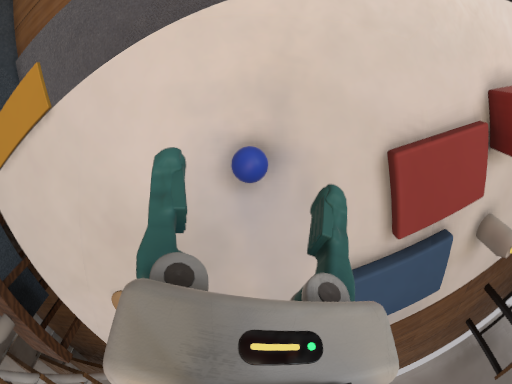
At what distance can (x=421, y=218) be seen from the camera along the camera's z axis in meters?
0.255

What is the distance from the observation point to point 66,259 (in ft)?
1.042

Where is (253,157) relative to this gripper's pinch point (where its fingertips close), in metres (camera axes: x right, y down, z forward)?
(-0.001, -0.027, 0.088)

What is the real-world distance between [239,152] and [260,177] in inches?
1.26

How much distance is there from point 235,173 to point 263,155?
0.107 ft

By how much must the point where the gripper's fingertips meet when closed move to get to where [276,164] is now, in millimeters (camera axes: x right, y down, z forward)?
(24, -25, 126)

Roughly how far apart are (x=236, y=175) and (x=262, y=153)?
33mm

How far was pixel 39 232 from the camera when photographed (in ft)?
0.966

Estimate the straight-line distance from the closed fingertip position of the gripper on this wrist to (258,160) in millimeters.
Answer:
93

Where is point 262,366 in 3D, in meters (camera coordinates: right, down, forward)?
(0.001, 0.034, 0.035)

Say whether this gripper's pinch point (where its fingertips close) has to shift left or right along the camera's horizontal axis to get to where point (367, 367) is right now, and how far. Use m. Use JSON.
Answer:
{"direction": "right", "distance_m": 0.028}

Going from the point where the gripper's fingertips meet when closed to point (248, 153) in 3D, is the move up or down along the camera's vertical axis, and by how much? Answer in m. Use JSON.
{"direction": "up", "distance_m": 0.031}

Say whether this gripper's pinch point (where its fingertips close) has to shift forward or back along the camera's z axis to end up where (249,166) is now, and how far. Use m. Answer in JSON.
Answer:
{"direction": "forward", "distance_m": 0.087}

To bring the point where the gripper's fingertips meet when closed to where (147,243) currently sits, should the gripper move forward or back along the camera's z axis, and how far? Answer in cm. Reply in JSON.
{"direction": "back", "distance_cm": 5.5}

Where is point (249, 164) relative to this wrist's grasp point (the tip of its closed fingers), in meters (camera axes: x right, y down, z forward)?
(-0.004, -0.020, 0.087)

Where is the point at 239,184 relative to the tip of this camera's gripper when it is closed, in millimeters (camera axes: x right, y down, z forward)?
(-17, -3, 135)

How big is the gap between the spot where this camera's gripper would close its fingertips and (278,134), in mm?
128

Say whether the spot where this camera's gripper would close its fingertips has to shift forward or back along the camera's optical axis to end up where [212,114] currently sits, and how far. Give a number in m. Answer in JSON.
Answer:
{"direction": "forward", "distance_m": 0.103}

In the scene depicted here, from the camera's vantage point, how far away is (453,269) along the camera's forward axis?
0.338m

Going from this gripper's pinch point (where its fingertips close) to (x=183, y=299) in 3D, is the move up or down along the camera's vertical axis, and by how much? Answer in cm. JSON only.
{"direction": "down", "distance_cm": 2.9}
